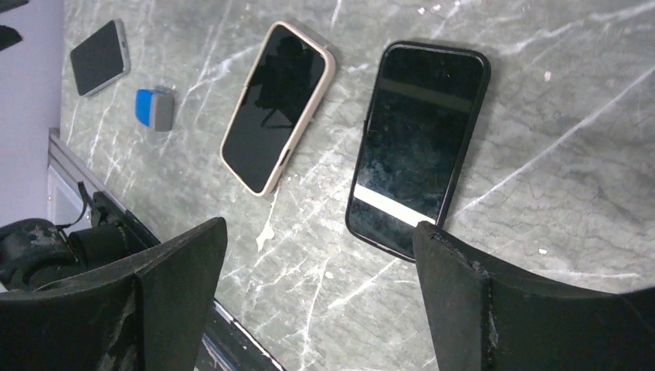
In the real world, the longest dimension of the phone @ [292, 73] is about 0.151 m.
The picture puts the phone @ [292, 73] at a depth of 0.285 m.
